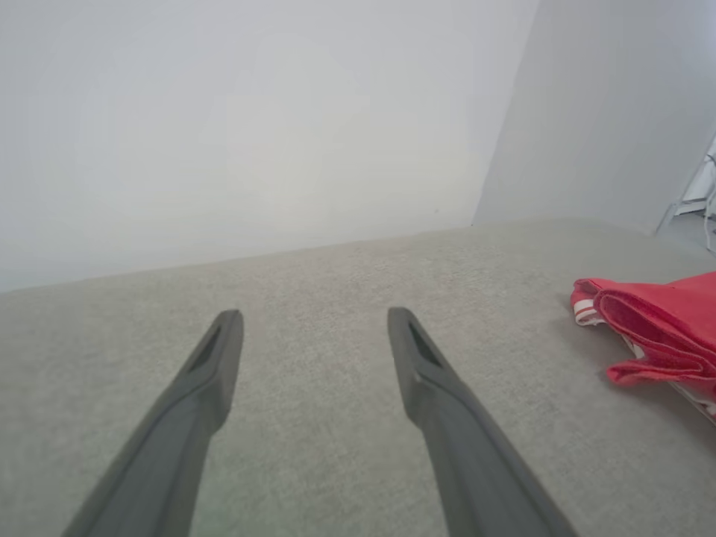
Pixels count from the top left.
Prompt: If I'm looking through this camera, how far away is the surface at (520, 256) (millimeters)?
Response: About 368 mm

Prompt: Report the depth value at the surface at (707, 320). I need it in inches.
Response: About 8.9 in

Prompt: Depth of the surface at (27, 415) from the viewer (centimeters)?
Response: About 16.0 cm

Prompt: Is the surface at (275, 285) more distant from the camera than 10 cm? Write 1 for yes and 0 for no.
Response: 1

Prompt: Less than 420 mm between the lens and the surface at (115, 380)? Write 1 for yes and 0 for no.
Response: 1

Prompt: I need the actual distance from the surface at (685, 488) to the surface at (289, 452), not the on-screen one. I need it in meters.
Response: About 0.192 m

